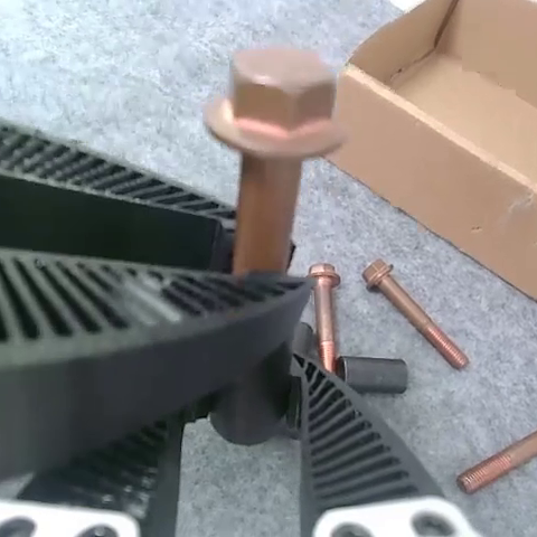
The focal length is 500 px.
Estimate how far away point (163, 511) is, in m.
0.083
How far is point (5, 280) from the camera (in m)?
0.064
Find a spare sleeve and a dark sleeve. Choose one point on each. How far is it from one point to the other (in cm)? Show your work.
Spare sleeve: at (371, 373), depth ≈ 25.6 cm
Dark sleeve: at (244, 430), depth ≈ 11.9 cm
Gap in the image plane ≈ 5.8 cm
Depth gap = 25.6 − 11.9 = 13.7 cm
Straight-line distance = √(gap in the image plane² + depth gap²) = √(5.8² + 13.7²) = 14.9 cm
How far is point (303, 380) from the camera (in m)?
0.116
